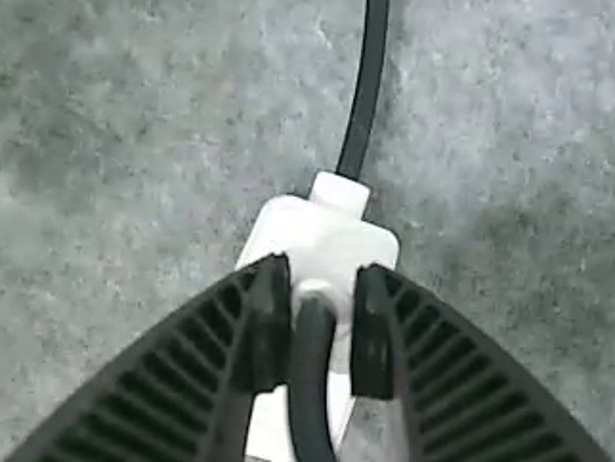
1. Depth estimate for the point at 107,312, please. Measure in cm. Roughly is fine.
Roughly 19 centimeters.
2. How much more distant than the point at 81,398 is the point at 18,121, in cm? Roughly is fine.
Roughly 9 centimeters.
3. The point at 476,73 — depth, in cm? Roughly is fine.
Roughly 19 centimeters.
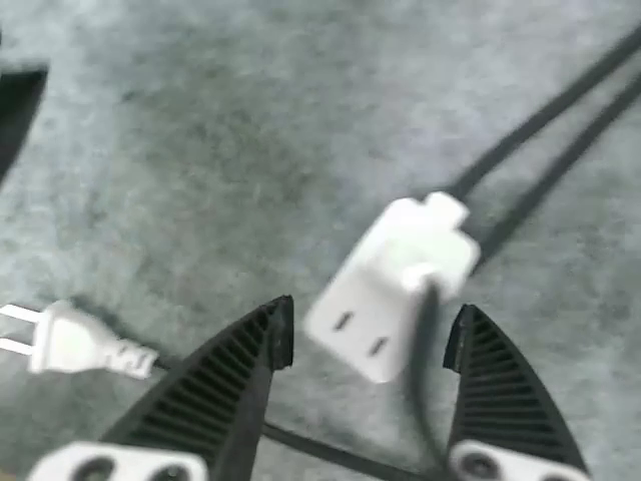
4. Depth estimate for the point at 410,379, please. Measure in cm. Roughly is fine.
Roughly 15 centimeters.
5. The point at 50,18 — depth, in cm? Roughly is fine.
Roughly 15 centimeters.
